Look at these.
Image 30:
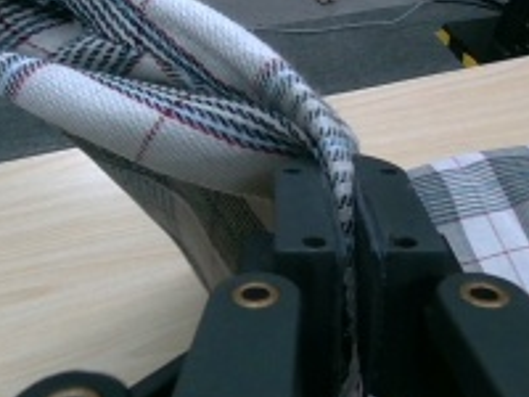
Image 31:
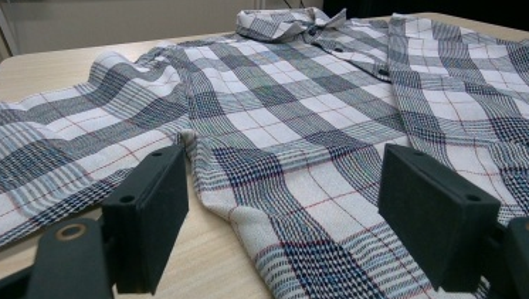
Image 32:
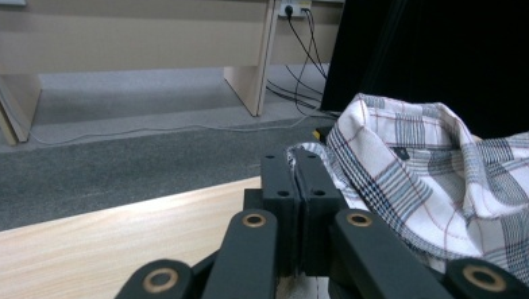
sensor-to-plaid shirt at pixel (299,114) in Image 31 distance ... 0.266 m.
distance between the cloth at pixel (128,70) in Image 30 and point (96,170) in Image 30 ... 0.284 m.
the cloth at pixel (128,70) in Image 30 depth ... 0.137 m.
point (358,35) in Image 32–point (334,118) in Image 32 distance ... 0.613 m.
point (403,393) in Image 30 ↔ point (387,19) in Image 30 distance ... 1.839 m.
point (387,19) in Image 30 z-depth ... 1.782 m.
